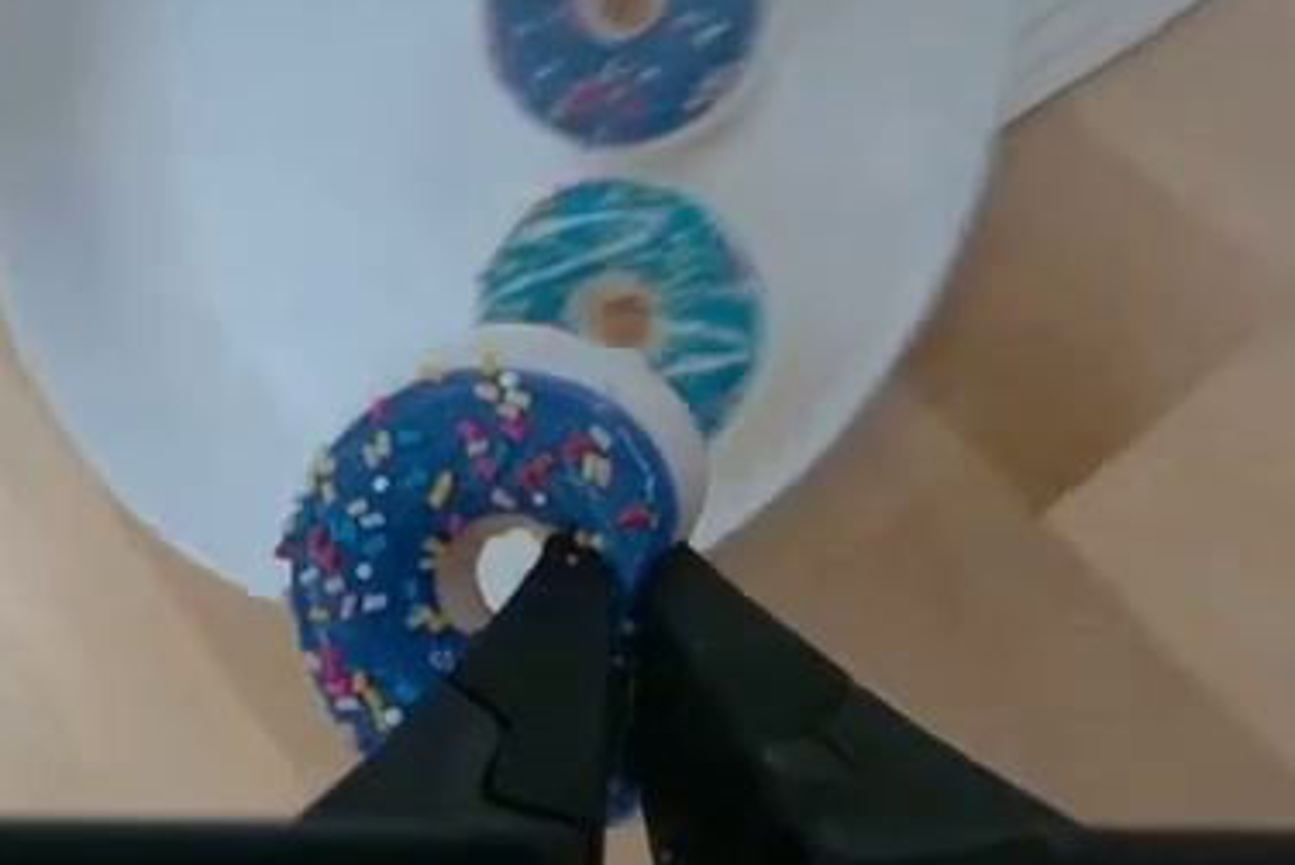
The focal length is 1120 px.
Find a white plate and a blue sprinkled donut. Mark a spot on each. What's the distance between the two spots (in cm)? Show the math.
White plate: pixel (266, 163), depth: about 22.5 cm
Blue sprinkled donut: pixel (497, 442), depth: about 10.8 cm
Difference in the image plane: about 7.1 cm
Depth difference = 22.5 - 10.8 = 11.7 cm
Straight-line distance = sqrt(difference in the image plane^2 + depth difference^2) = sqrt(7.1^2 + 11.7^2) = 13.7 cm
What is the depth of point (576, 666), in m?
0.07
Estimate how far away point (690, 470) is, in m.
0.11
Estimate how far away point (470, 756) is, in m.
0.06
